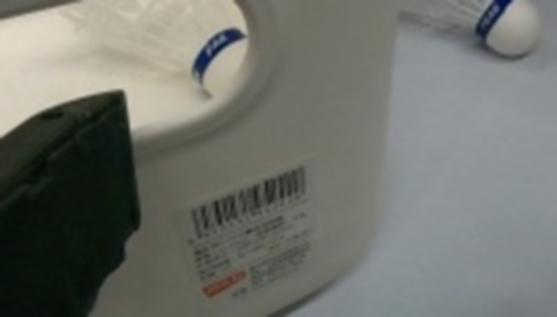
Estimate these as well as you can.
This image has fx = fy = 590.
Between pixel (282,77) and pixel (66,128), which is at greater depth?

pixel (282,77)

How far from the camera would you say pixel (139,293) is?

13.8 centimetres

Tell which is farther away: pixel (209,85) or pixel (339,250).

pixel (209,85)

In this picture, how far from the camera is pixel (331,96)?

12.8 centimetres

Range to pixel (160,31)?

26.3 centimetres

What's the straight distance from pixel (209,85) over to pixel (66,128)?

15.7 centimetres

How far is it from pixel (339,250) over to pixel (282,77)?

6.7 centimetres

